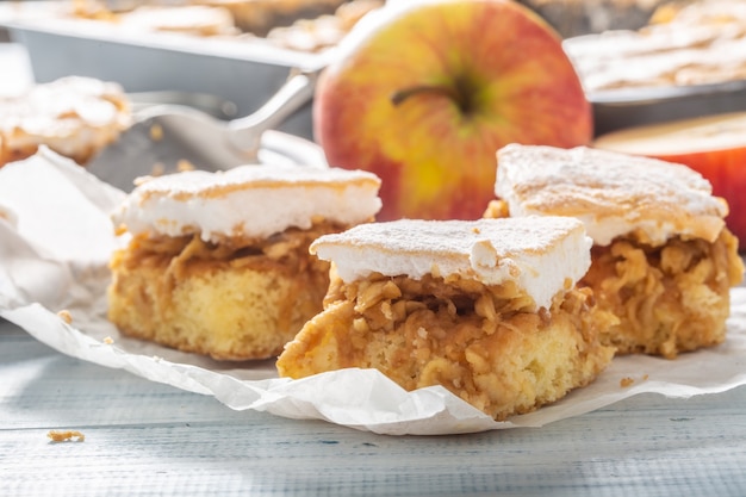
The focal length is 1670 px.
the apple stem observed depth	17.8 inches
